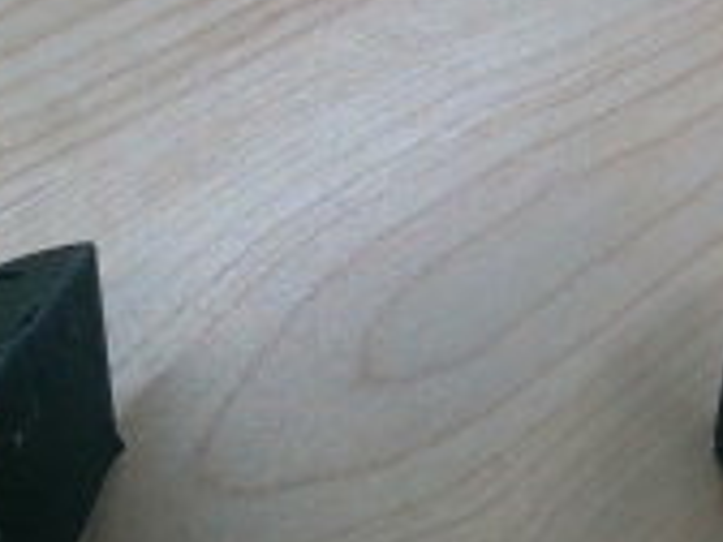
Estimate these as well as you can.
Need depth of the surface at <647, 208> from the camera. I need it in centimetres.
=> 11.9 cm
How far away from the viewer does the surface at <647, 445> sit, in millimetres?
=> 104 mm
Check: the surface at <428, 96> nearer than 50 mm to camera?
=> No
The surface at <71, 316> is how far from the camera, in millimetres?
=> 87 mm
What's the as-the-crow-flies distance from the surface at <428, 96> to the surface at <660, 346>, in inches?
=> 1.8 in
